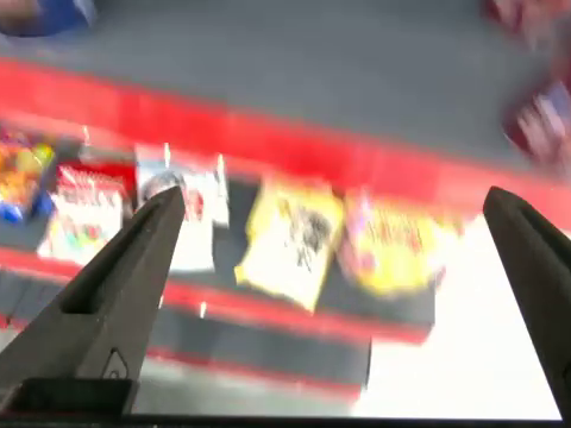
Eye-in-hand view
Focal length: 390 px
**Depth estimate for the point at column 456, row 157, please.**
10.0 inches

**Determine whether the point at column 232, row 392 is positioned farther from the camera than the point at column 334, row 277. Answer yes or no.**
yes

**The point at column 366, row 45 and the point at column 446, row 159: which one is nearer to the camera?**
the point at column 446, row 159

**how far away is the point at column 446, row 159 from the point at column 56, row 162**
25.9 inches

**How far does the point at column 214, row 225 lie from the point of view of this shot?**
26.5 inches

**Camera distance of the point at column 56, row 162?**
26.9 inches

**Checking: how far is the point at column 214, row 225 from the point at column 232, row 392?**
24.8 inches

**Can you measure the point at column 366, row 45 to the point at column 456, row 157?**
4.7 inches

